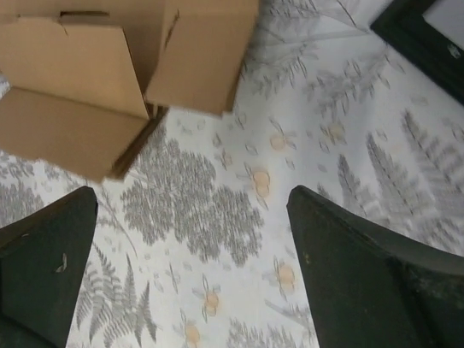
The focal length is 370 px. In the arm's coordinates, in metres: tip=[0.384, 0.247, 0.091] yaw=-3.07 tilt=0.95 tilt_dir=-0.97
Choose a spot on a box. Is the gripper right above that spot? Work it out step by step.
Box: at (91, 53)
Spot straight below the gripper: (275, 167)
Offset right in the picture ≈ -0.102 m
Offset up in the picture ≈ 0.069 m
Picture right, in the arm's axes = (cos(yaw), sin(yaw)) = (cos(-3.07), sin(-3.07)) = (-0.997, -0.072)
Picture up, in the arm's axes = (-sin(yaw), cos(yaw)) = (0.072, -0.997)
Move = offset right × picture right + offset up × picture up = -0.102 × (-0.997, -0.072) + 0.069 × (0.072, -0.997) = (0.107, -0.061) m
Goal = tip + move = (0.384, 0.247) + (0.107, -0.061) = (0.491, 0.186) m
Length of the move = √(0.107² + (-0.061)²) = 0.123 m
Lined up (within 0.02 m)? 0.123 ≥ 0.02, so no
